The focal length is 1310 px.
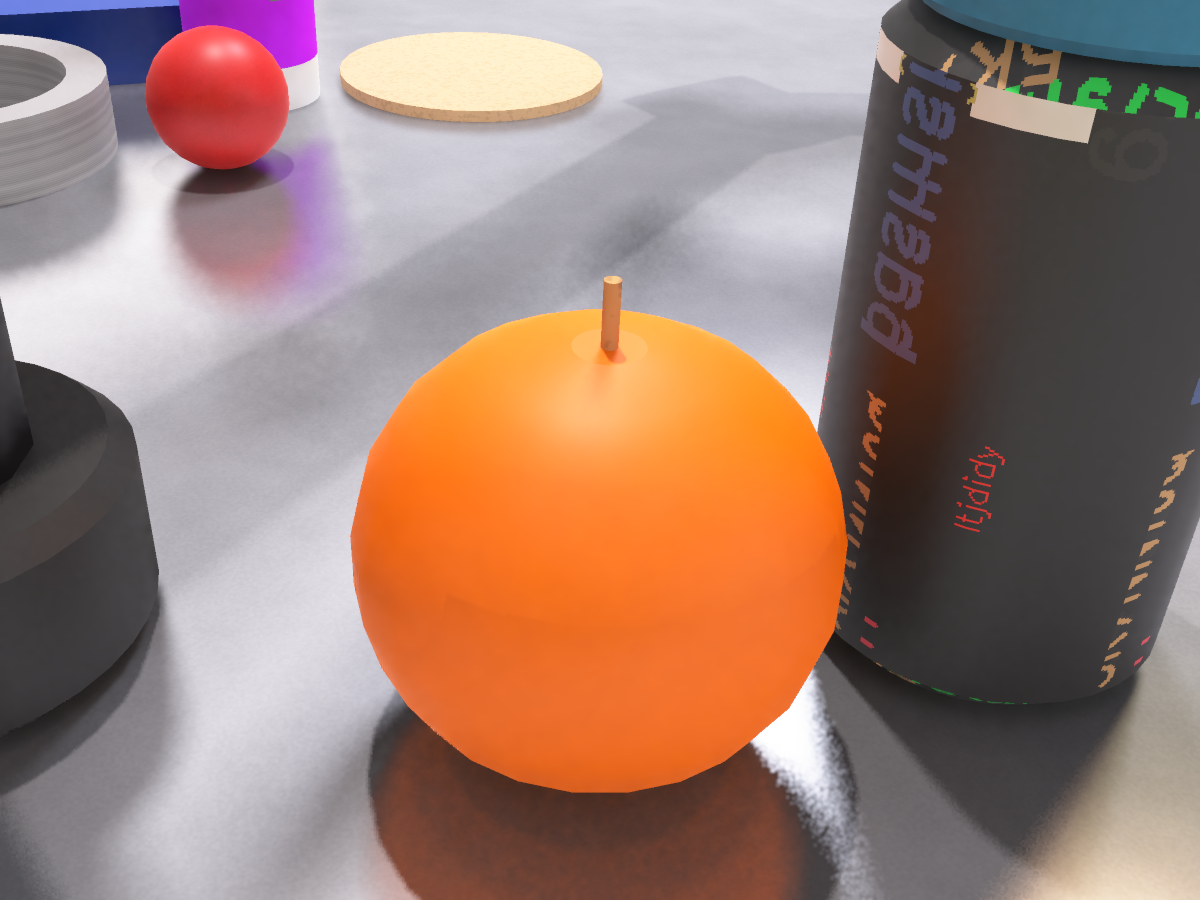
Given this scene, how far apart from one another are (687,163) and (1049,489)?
0.266 meters

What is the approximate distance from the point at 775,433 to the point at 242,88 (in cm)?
26.8

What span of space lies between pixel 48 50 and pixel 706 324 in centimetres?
24.9

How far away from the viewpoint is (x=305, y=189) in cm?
40.2

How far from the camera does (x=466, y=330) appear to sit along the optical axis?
0.330 meters

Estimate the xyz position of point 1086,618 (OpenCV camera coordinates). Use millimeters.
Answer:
(77, 27, 206)

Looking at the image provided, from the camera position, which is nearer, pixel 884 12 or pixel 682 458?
pixel 682 458

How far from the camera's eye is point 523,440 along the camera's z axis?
0.555 ft

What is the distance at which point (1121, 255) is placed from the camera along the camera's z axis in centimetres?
17.2

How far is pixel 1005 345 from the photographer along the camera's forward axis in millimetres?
183

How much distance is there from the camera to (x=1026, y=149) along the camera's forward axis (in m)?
0.170

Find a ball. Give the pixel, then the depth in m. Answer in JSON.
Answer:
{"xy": [217, 97], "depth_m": 0.385}

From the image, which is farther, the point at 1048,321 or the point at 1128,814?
the point at 1128,814

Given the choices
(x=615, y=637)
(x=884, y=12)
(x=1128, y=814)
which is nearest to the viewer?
(x=615, y=637)

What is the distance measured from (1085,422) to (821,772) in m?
0.069

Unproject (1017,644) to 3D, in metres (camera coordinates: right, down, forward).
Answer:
(0.067, 0.031, 0.209)

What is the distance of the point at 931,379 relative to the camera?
193 mm

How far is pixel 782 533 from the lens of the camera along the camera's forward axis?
0.173 m
